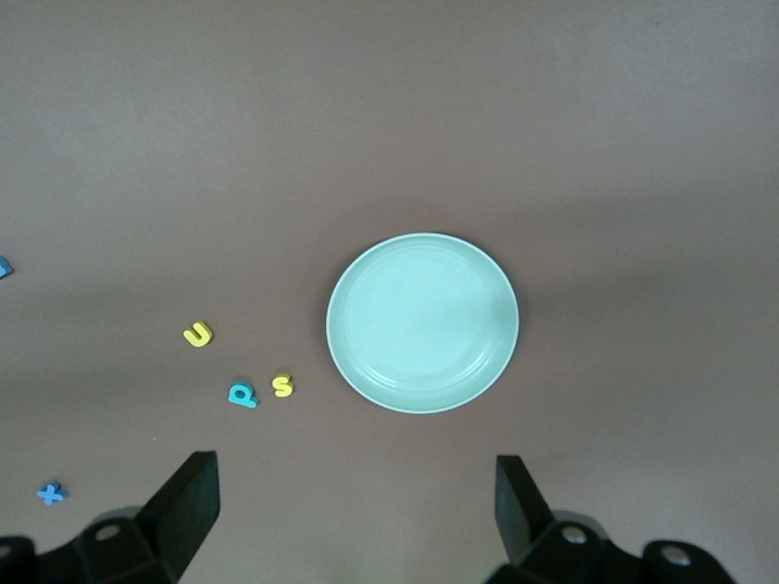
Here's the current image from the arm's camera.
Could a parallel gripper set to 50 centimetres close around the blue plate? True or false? true
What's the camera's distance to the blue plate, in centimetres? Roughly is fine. 50 centimetres
